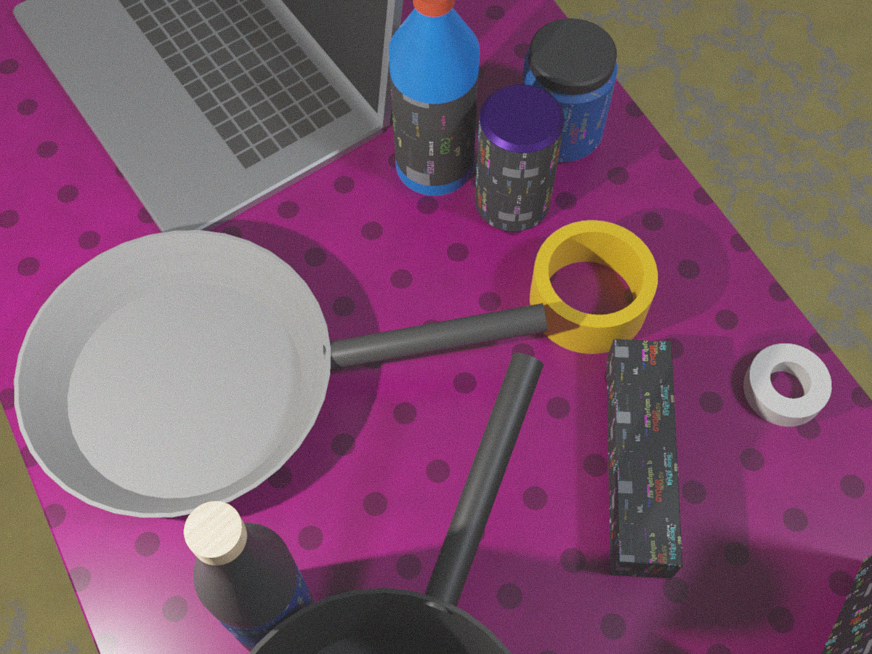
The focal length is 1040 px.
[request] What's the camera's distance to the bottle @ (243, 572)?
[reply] 0.58 meters
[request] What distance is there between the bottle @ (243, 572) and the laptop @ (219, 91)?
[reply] 0.52 meters
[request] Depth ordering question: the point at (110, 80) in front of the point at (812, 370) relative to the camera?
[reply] no
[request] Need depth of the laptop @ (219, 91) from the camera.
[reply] 0.95 meters
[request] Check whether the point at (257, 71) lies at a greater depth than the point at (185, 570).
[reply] yes
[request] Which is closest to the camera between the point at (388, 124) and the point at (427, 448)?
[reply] the point at (427, 448)
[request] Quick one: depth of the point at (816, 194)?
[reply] 1.87 meters
